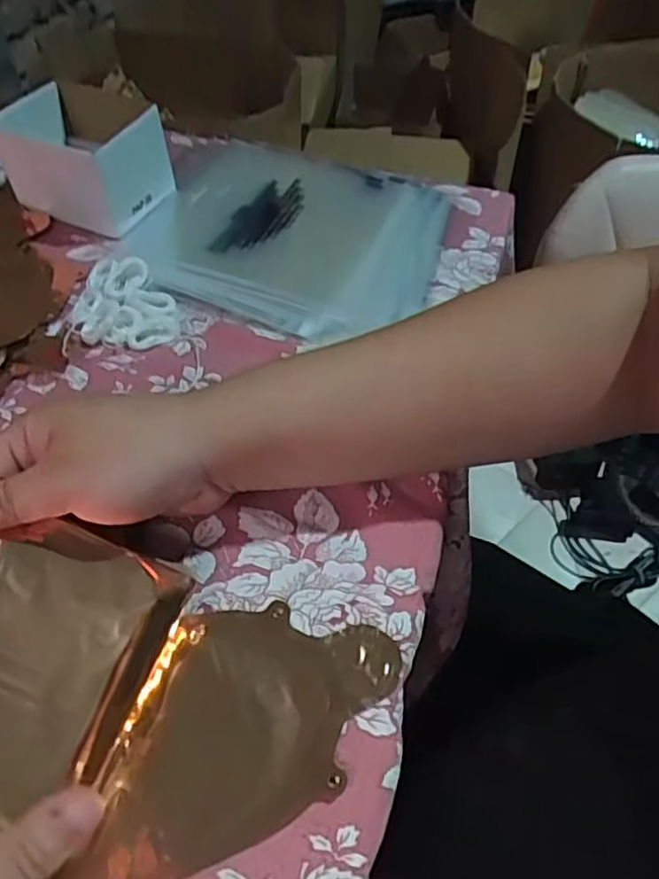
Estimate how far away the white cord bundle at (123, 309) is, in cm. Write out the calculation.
Edges: (66, 317), (179, 317)
True size ≈ 8.8 cm
Size in pixels = 179 − 66 = 113 px
Focal length ≈ 650 px
Depth = focal length × true size / size in pixels = 650 × 8.8 / 113 = 50.6 cm
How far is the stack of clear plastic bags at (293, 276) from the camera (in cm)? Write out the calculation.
Edges: (127, 233), (423, 307)
True size ≈ 26.9 cm
Size in pixels = √((423 − 127)² + (307 − 233)²) = 305 px
Depth = focal length × true size / size in pixels = 650 × 26.9 / 305 = 57.3 cm
